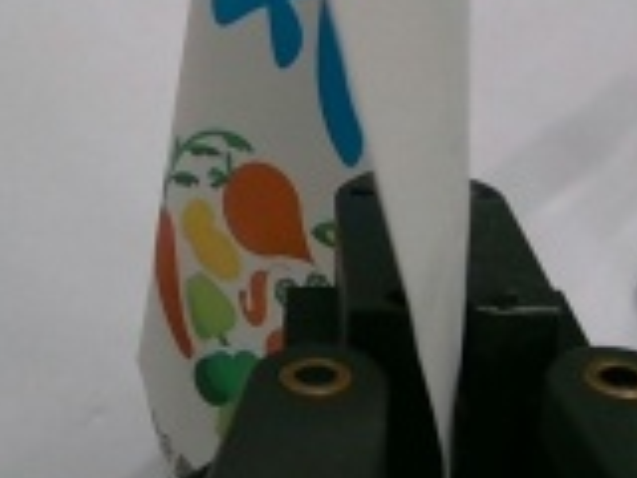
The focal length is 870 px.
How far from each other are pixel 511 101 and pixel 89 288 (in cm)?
15.8

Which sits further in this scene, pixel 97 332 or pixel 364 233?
pixel 97 332

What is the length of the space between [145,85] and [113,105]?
0.013m

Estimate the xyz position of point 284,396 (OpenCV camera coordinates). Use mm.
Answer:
(-3, 13, 73)

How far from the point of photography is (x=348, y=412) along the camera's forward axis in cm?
7.2

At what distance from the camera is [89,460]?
19.0cm

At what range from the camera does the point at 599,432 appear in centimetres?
6.7

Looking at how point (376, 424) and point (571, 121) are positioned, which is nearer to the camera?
point (376, 424)

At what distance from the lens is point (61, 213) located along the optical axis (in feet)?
0.723

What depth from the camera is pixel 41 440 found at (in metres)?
0.190

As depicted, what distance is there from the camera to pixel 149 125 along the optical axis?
0.798ft

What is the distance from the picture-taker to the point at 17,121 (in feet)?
0.756

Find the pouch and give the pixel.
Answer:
[320,69]

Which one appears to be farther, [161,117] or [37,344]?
[161,117]

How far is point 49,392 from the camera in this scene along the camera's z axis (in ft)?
0.641

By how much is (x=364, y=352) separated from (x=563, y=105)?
240 mm

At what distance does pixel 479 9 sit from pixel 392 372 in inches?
10.10

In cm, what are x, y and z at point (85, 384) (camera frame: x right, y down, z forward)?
(-5.3, 3.3, 19.9)
